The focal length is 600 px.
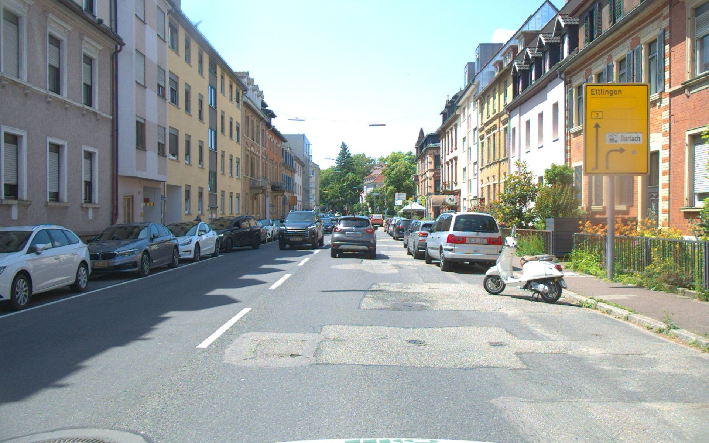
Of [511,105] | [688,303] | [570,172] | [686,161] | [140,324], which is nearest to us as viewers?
[140,324]

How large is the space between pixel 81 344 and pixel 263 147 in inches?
2164

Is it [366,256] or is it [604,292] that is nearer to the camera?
[604,292]

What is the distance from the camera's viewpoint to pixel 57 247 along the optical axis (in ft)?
40.8

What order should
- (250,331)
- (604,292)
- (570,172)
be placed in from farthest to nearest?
(570,172), (604,292), (250,331)

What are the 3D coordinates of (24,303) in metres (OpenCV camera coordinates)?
(-5.94, 1.44, 10.57)

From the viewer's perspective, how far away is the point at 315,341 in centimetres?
750

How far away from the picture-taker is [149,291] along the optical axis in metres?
13.1

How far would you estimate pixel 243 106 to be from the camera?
167 ft

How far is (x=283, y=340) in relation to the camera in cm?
759

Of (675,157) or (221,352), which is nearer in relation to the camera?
(221,352)

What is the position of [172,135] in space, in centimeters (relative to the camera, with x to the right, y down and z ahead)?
(-1003, -417, 3177)

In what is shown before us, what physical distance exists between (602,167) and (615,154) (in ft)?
1.42

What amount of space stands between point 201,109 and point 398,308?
3033 centimetres

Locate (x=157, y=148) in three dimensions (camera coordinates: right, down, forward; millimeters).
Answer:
(-9366, -3053, 27493)

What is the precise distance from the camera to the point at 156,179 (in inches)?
1078

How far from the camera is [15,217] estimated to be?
17126 millimetres

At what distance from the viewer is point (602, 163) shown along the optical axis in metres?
13.8

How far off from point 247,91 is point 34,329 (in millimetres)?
43233

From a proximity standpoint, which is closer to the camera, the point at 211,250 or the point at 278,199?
the point at 211,250

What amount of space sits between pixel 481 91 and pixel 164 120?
2406cm

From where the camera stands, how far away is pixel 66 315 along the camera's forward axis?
9.94 m

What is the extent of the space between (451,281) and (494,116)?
28.0m
